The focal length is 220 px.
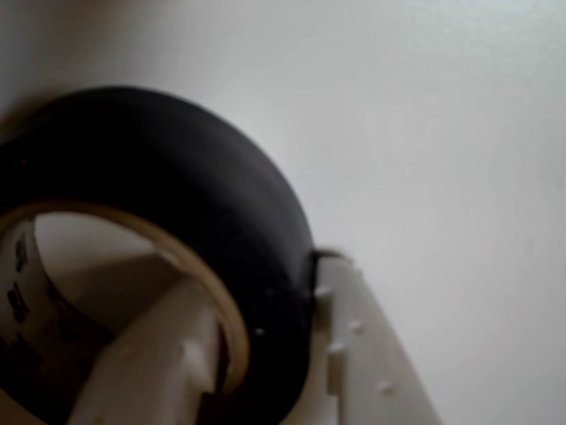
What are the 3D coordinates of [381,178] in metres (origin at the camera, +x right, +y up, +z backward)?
(0.047, 0.015, -0.097)

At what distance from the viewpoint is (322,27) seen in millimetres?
79

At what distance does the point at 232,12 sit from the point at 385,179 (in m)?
0.088

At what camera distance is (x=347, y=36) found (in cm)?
8.0

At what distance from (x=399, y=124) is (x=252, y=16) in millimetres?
70

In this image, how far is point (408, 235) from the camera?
10.7cm

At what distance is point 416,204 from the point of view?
0.334ft

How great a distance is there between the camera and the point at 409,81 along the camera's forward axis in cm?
8.5

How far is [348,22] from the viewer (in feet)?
0.257

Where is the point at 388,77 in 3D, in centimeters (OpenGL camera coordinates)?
(4.4, 5.3, -8.5)

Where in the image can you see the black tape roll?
(204,222)

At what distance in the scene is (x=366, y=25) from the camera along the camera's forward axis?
0.079 m

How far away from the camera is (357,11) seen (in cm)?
7.8
